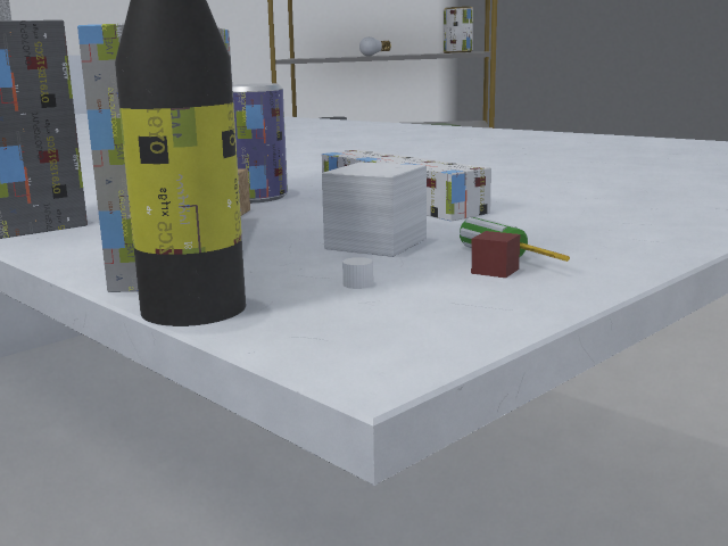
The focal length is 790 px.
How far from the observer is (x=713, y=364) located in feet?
6.272

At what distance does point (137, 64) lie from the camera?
38.4cm

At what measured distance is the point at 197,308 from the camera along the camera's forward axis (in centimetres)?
41.7

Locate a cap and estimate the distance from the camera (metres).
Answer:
(357, 273), 0.477 metres

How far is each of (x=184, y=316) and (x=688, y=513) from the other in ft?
3.785

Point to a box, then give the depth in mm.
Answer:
(17, 125), 623 mm

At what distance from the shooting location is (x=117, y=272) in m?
0.478

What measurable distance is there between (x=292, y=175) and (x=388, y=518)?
0.657 meters

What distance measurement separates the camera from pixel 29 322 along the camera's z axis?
6.740 feet

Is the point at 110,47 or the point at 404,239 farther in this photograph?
the point at 404,239

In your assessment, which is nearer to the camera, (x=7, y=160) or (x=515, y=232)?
(x=515, y=232)

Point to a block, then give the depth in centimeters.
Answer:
(495,254), 49.5 centimeters

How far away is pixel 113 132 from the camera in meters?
0.455

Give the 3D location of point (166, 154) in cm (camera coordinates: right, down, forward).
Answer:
(-10.0, -6.0, 39.4)

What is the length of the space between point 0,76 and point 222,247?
31.8 centimetres

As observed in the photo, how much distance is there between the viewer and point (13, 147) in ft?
2.047

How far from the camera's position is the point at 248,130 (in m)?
0.735

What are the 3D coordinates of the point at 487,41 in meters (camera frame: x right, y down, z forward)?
(0.322, -0.605, 2.084)

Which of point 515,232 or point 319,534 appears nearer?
point 515,232

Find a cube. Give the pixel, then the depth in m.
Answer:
(374, 207), 0.547 m

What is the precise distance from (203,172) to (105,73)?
101mm
